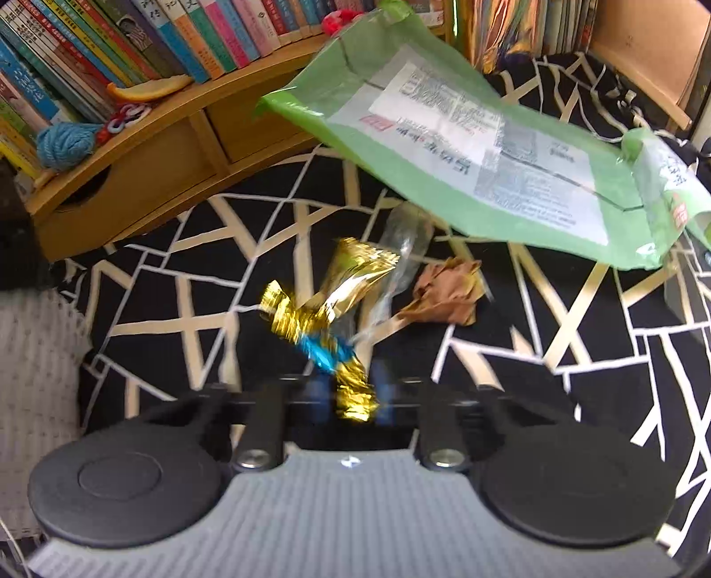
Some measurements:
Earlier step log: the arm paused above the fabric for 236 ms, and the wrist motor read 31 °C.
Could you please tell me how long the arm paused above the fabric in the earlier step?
The arm paused above the fabric for 236 ms.
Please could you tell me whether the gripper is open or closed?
The gripper is open, with a gap between its two sides.
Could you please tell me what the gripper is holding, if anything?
The gripper doesn't appear to be holding anything.
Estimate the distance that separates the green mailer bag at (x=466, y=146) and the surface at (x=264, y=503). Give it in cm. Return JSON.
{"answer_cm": 23.2}
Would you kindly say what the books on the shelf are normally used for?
Books are normally used for reading.
